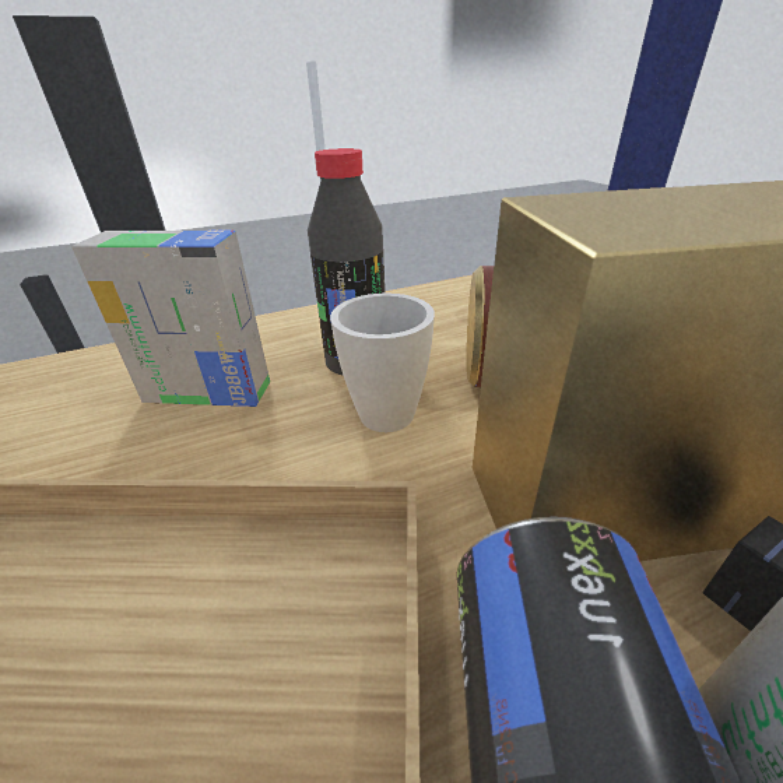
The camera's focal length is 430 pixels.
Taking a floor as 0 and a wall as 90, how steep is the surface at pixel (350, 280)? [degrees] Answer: 90
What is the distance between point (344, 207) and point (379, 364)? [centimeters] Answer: 11.0
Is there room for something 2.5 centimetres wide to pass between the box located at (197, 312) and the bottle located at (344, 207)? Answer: yes
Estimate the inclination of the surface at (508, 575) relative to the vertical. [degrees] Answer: 54
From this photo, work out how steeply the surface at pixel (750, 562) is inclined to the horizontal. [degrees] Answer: 90
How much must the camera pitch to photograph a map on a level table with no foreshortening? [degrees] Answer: 55
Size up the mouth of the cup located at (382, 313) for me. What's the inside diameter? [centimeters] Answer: 5.2
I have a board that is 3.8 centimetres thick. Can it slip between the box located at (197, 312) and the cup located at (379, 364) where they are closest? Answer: yes
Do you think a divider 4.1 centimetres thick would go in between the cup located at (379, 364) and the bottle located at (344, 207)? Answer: no
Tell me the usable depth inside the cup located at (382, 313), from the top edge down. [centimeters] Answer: 7.0
